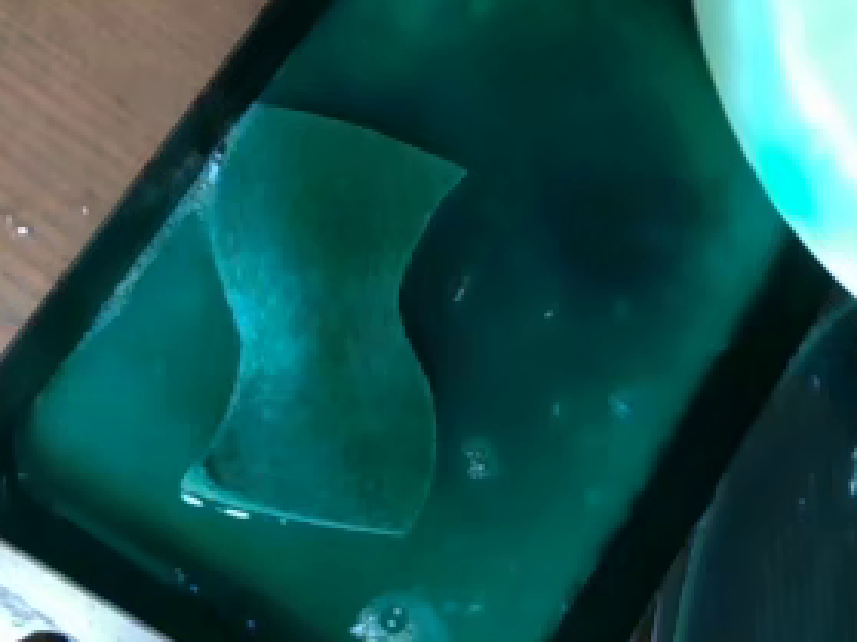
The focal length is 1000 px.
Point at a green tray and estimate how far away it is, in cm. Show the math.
Location: (471, 35)
Opposite edges: (191, 107), (738, 438)
Apparent size = sqrt((738 - 191)**2 + (438 - 107)**2) = 639 px
True size ~ 19.0 cm
Distance from the camera = focal length * true size / apparent size = 1000 * 19.0 / 639 = 29.7 cm
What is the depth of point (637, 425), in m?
0.33
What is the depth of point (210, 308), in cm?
30.2
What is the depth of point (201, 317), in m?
0.30
